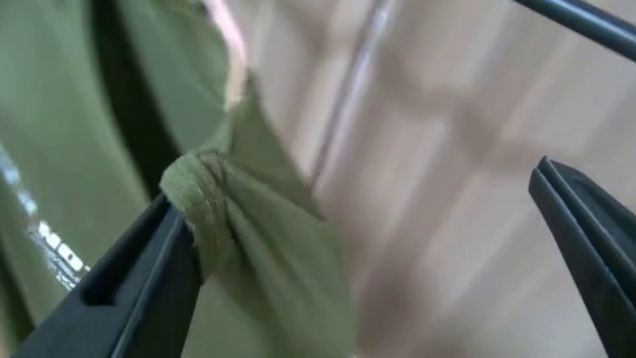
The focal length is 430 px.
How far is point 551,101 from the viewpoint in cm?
53.9

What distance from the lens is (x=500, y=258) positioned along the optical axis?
702 millimetres

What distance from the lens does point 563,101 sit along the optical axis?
20.89 inches

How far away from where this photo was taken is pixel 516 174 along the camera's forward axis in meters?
0.611

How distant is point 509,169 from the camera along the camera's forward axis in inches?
24.20

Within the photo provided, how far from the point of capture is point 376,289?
92.1 centimetres

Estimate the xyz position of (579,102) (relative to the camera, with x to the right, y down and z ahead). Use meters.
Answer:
(0.332, -0.098, 0.521)

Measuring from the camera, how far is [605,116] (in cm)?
51.5

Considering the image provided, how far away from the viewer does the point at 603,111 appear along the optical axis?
0.512 meters

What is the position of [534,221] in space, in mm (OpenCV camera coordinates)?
(337, 66, 640)

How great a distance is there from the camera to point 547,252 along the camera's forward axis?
655 mm
